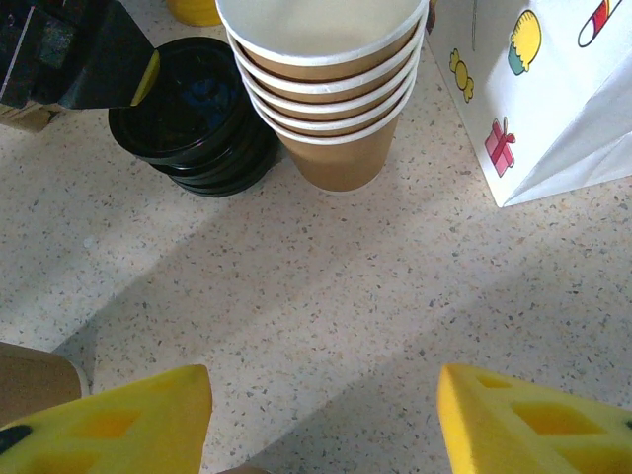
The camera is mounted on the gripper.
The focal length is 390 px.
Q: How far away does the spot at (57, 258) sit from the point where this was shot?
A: 29.0 cm
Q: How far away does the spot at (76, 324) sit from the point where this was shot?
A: 27.1 cm
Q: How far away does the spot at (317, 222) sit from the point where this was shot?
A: 27.3 cm
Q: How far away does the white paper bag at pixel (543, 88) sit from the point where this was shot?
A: 18.5 cm
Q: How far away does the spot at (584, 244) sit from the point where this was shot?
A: 24.6 cm
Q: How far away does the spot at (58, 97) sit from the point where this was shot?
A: 19.3 cm
